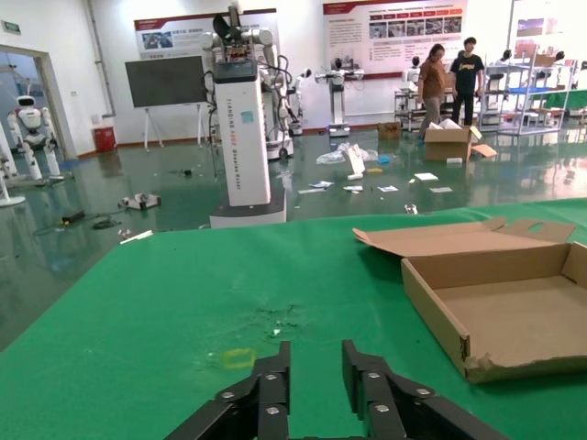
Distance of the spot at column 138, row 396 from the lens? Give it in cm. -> 38.4 cm
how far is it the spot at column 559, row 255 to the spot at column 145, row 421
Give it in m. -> 0.579 m
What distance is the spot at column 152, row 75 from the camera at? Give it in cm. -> 603.5 cm
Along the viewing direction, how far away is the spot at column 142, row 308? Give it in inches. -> 21.5 in
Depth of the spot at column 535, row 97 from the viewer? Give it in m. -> 5.172 m
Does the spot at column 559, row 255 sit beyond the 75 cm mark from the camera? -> no
